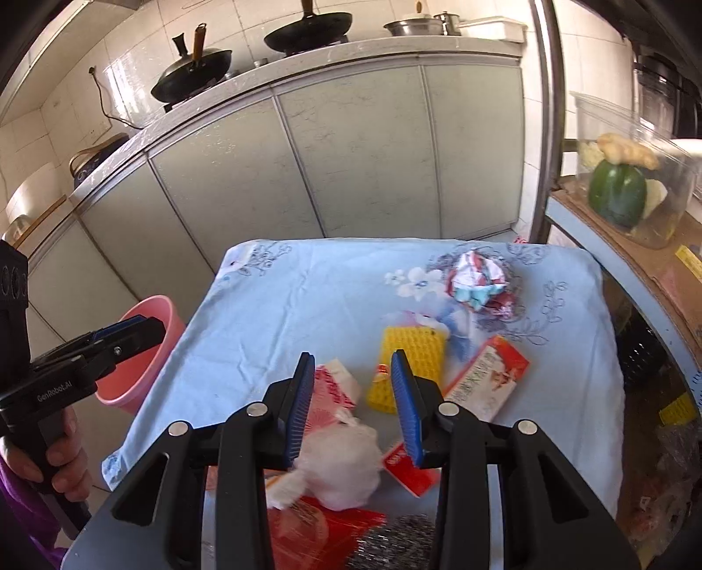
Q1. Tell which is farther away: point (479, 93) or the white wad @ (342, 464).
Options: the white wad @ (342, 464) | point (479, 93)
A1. point (479, 93)

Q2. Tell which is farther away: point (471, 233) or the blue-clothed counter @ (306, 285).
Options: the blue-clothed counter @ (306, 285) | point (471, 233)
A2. point (471, 233)

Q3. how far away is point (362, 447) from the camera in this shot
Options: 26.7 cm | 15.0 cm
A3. 15.0 cm

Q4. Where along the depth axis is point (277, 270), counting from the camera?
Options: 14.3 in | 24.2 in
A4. 14.3 in

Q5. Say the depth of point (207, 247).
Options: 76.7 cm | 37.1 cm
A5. 76.7 cm

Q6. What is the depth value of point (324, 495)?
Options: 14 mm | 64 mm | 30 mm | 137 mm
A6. 137 mm

